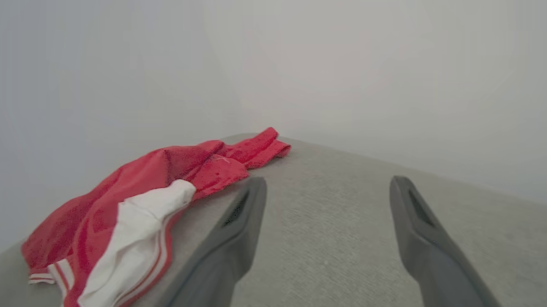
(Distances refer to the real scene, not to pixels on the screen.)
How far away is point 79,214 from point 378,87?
459 mm

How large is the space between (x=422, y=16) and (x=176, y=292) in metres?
0.45

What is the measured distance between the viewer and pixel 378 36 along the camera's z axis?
447mm

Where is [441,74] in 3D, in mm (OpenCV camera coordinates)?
(245, -114, 406)

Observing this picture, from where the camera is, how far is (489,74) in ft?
1.19

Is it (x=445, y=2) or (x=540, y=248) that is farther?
(x=445, y=2)

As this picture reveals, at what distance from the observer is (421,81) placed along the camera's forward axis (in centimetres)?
43.4

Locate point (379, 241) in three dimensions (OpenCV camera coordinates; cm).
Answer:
(9.7, 8.2, 27.4)

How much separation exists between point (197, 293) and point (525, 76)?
0.44 metres

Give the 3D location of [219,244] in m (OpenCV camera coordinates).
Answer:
(-0.014, 0.023, 0.083)

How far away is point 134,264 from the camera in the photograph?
291 mm

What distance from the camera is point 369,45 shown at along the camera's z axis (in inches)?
18.31

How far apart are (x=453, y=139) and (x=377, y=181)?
0.603 ft

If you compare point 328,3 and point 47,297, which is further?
point 328,3

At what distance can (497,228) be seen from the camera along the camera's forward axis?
25.6 centimetres

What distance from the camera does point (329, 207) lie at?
1.103 feet

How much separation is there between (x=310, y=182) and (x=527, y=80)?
307 mm

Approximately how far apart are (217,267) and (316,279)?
0.660 ft

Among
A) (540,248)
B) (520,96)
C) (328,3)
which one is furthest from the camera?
(328,3)

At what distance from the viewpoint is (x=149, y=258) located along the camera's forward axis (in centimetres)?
30.1

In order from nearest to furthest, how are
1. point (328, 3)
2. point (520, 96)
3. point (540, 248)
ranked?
1. point (540, 248)
2. point (520, 96)
3. point (328, 3)

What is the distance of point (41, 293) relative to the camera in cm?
35.4

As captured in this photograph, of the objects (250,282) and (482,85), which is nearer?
(250,282)
